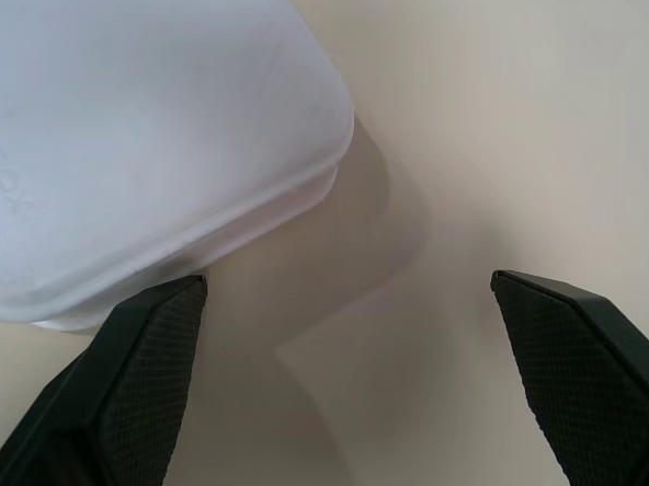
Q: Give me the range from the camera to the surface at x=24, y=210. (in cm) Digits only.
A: 7.6
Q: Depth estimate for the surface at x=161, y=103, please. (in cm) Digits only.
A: 8.6
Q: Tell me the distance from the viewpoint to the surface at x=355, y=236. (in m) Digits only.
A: 0.118
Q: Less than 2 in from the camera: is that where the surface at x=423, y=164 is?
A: No.
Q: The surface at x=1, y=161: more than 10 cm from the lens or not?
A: No.
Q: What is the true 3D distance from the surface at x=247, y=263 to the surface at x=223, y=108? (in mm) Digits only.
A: 40
